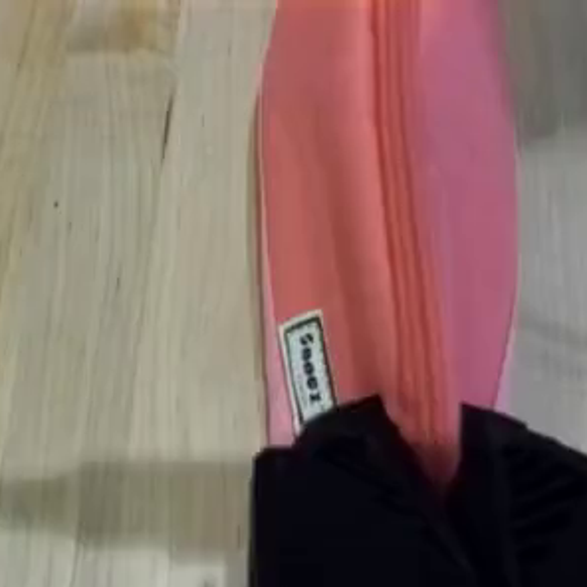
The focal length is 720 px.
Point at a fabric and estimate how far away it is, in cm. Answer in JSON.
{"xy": [387, 108], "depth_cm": 19.5}
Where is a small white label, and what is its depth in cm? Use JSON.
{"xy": [312, 393], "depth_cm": 21.5}
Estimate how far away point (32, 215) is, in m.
0.29
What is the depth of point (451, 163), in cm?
20.1
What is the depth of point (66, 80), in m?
0.30
